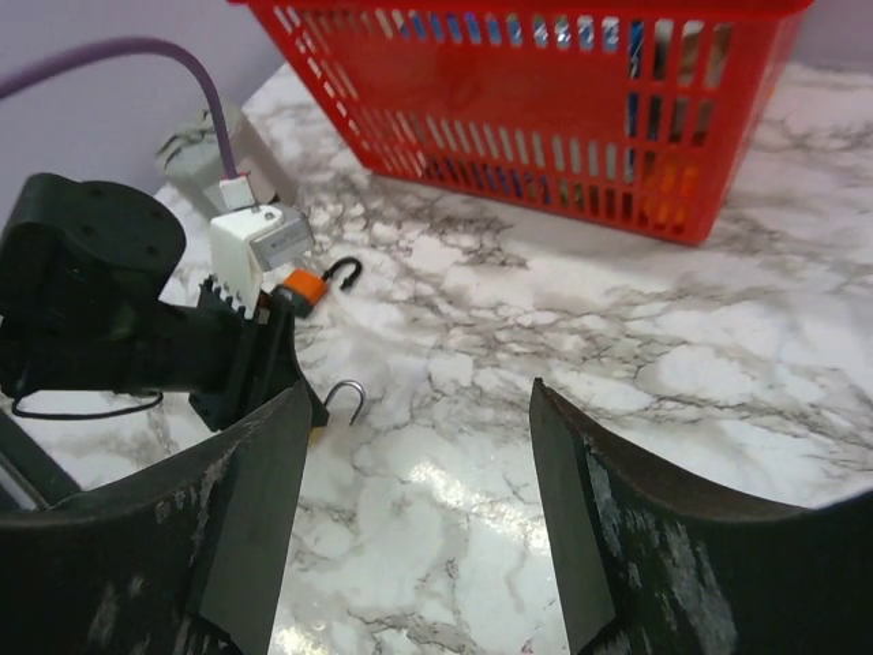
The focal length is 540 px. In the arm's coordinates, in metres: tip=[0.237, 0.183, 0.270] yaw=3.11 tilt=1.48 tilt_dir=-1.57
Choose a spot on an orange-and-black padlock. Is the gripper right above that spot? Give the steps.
Orange-and-black padlock: pixel (307, 287)
Spot straight below the gripper: (538, 574)
Offset right in the picture ≈ -0.196 m
Offset up in the picture ≈ 0.269 m
Picture right, in the arm's axes = (cos(yaw), sin(yaw)) = (cos(3.11), sin(3.11)) = (-1.000, 0.032)
Picture up, in the arm's axes = (-sin(yaw), cos(yaw)) = (-0.032, -1.000)
Move = offset right × picture right + offset up × picture up = -0.196 × (-1.000, 0.032) + 0.269 × (-0.032, -1.000) = (0.187, -0.275) m
Goal = tip + move = (0.237, 0.183) + (0.187, -0.275) = (0.424, -0.092) m
Distance to move = √(0.187² + (-0.275)²) = 0.333 m
Lined up (within 0.02 m)? 0.333 ≥ 0.02, so no
